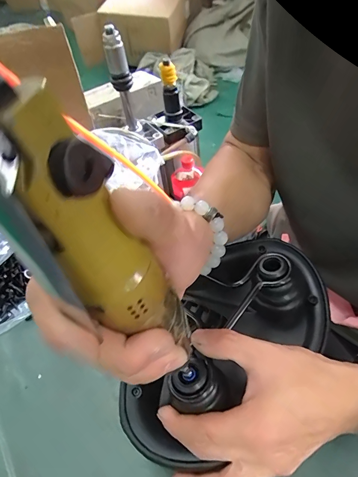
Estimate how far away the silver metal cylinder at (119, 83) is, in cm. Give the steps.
Edges: (108, 23), (134, 131)
Actual span ≈ 26.1 cm
Span in pixels = √((134 - 108)² + (131 - 23)²) = 111 px
Focal length ≈ 330 px
Distance from the camera = focal length · actual span / span in pixels = 330 · 26.1 / 111 = 77.6 cm
